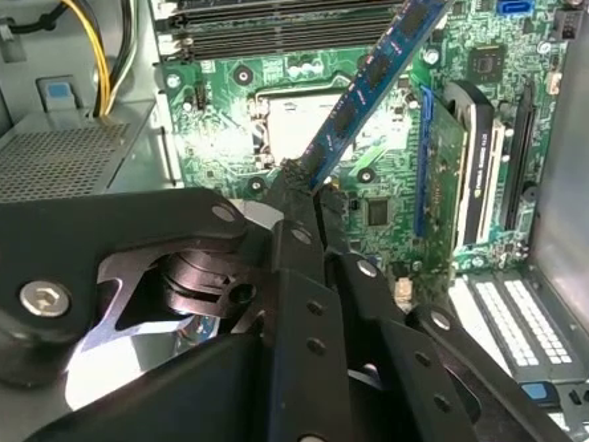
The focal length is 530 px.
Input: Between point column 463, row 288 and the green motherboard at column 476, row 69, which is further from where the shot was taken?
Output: Point column 463, row 288
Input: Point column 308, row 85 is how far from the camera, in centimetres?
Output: Around 32.7 centimetres
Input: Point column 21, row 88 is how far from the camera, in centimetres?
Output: Around 32.9 centimetres
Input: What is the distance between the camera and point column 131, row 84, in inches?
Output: Around 13.0 inches
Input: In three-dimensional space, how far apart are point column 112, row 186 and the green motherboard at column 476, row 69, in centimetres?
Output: Around 22.6 centimetres
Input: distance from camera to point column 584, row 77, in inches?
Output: Around 12.4 inches
